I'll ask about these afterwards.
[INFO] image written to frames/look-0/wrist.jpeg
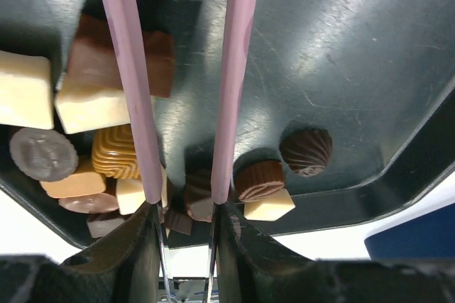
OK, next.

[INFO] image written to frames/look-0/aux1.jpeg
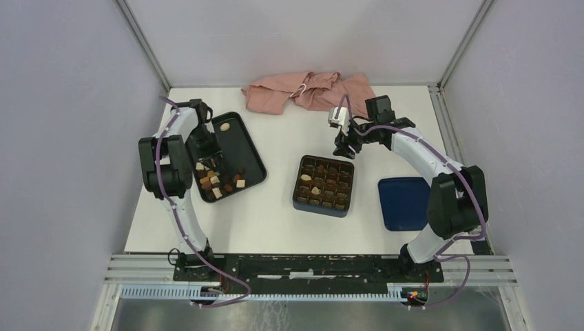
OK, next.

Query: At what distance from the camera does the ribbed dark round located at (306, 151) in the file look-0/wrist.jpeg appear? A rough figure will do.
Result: By my estimate, the ribbed dark round located at (306, 151) in the file look-0/wrist.jpeg is 17 centimeters from the camera.
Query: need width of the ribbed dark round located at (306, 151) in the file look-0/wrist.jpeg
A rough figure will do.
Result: The ribbed dark round located at (306, 151) in the file look-0/wrist.jpeg measures 3 centimeters across.
